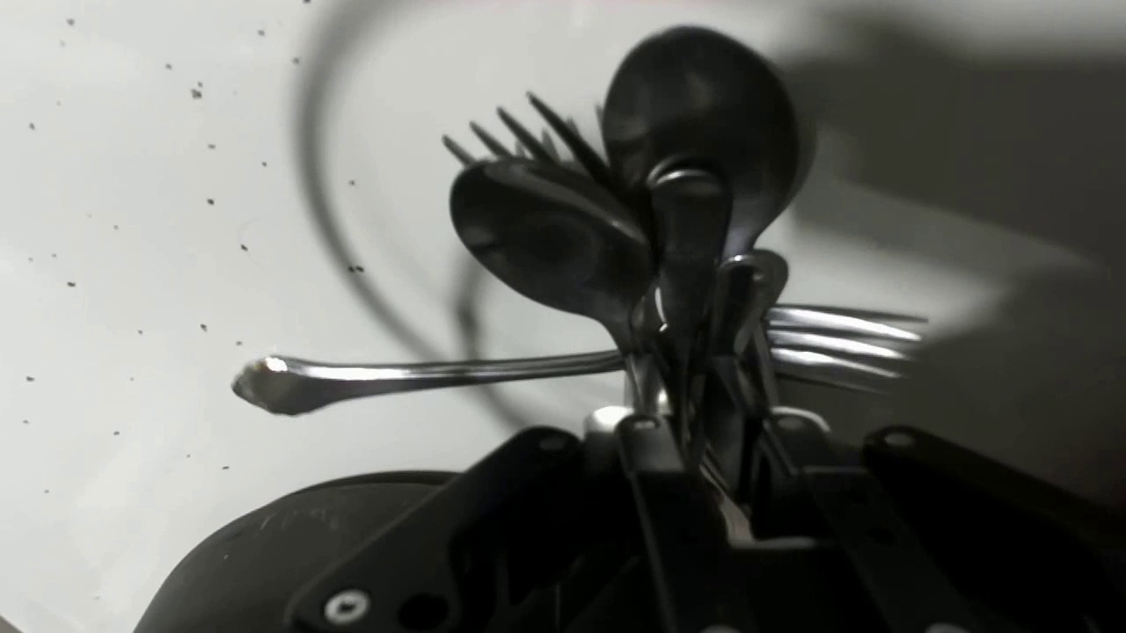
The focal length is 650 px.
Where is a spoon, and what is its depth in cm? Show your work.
Location: (545, 227)
Endpoints: (455, 179), (647, 289)
Apparent span = √((647 - 455)² + (289 - 179)²) = 221 px
True span ≈ 5.1 cm
Distance from the camera = focal length · true span / apparent span = 650 · 5.1 / 221 = 15.0 cm
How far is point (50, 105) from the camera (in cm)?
14.0
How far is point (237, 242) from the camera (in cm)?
15.9
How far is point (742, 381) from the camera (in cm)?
15.0
